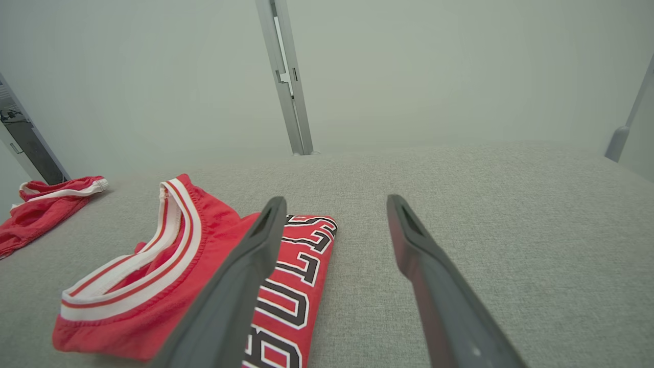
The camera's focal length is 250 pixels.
<question>Estimate the camera's range to pixel column 52, row 82.</question>
<answer>821 millimeters</answer>
<question>I'm checking: pixel column 80, row 293 further than 80 millimeters from the camera? True or false?</question>
<answer>True</answer>
<question>From the camera's point of view, which is nearer: pixel column 310, row 336 or pixel column 168, row 208?</question>
<answer>Pixel column 310, row 336</answer>
<question>Please determine whether pixel column 47, row 270 is closer to the camera than pixel column 138, row 342. True or false?</question>
<answer>False</answer>
<question>For the log: distance between pixel column 80, row 293 and pixel column 310, row 336?</question>
<answer>191 millimeters</answer>
<question>I want to know how far pixel column 589, row 65 is from the camera.</question>
<answer>639 millimeters</answer>
